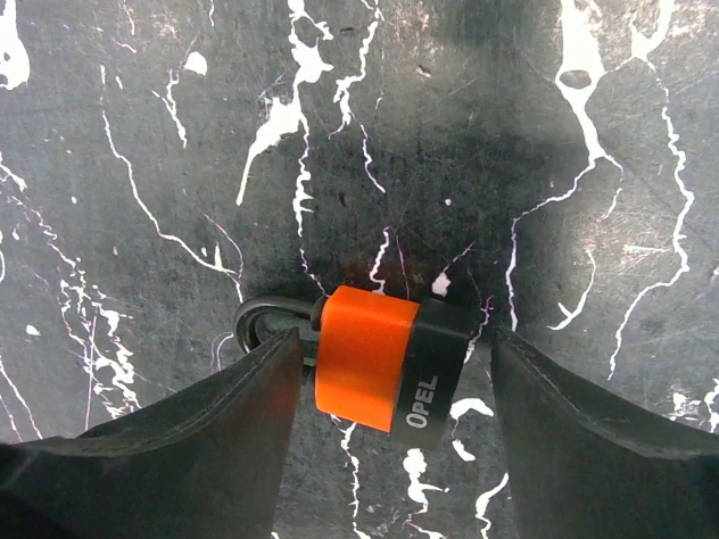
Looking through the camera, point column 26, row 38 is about 5.6in away.
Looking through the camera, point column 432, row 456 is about 7.0in away.
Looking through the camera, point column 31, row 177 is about 6.4in away.
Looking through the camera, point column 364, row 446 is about 7.2in away.
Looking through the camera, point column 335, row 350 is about 5.6in away.
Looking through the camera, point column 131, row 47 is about 5.4in away.
